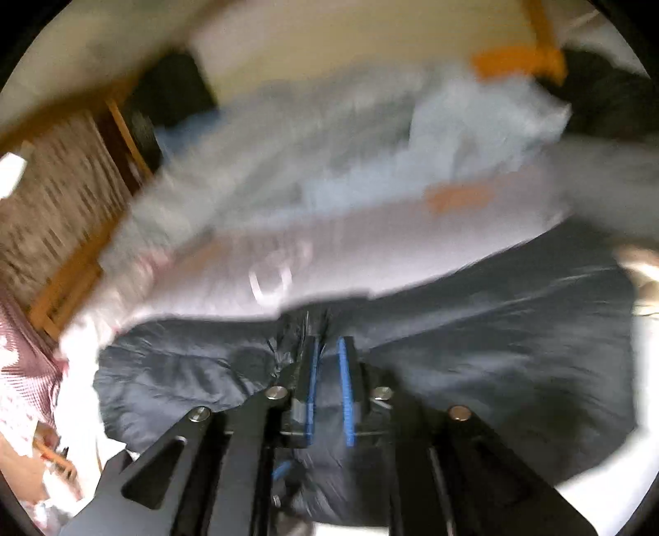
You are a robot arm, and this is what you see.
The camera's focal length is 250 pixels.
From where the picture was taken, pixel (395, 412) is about 0.068 metres away.
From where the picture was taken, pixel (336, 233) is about 0.442 metres away.
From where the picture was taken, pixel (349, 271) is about 0.350 metres away.
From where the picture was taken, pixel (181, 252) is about 0.726 metres away.
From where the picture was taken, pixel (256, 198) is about 0.619 metres away.
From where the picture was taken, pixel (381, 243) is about 0.367 metres away.
